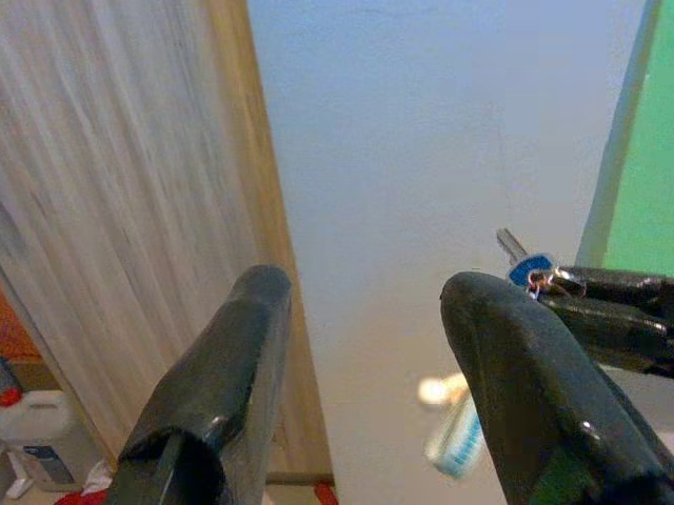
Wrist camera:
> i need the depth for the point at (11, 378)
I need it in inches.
~37.0 inches.
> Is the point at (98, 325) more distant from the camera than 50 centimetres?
Yes.
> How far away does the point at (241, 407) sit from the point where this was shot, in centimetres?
~5.9 centimetres.
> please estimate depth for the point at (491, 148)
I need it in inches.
~15.4 inches.
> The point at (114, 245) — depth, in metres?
~0.674 metres.
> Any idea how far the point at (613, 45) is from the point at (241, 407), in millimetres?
~405 millimetres.
